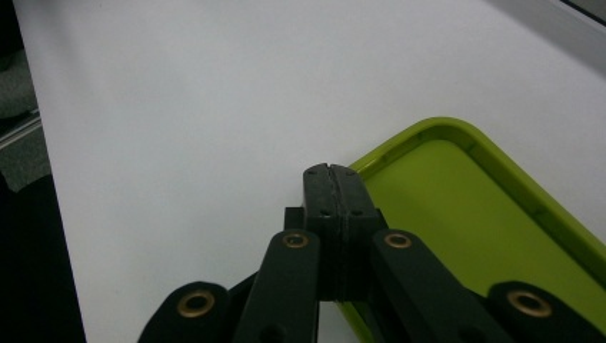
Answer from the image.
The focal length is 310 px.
[request] how far away is the shallow green tray @ (486, 215) from the camera in this shot
(a) 0.109 m (b) 0.395 m (c) 0.208 m (d) 0.057 m
[reply] (a)
[request] Who's farther from the camera here, the spot at (508, 279) or the spot at (175, 269)?
(a) the spot at (508, 279) (b) the spot at (175, 269)
[reply] (b)
[request] what is distance of the spot at (518, 82) to the camera
(a) 0.069 m (b) 0.132 m
[reply] (b)
[request] The spot at (520, 250) closer than 0.061 m to the lens?
(a) Yes (b) No
[reply] (b)
[request] I'm wondering how far the shallow green tray @ (486, 215) is from the spot at (583, 219).
(a) 0.032 m (b) 0.009 m (c) 0.017 m (d) 0.058 m
[reply] (a)
[request] depth of the spot at (475, 137)
(a) 0.382 m (b) 0.120 m (c) 0.214 m (d) 0.067 m
[reply] (b)
[request] Not the pixel distance, the real one: how far is the spot at (508, 279) from the spot at (475, 137)?
(a) 0.053 m (b) 0.035 m
[reply] (a)
[request] Give the depth of the spot at (578, 133) relative to the camera.
(a) 0.078 m (b) 0.118 m (c) 0.034 m (d) 0.052 m
[reply] (b)
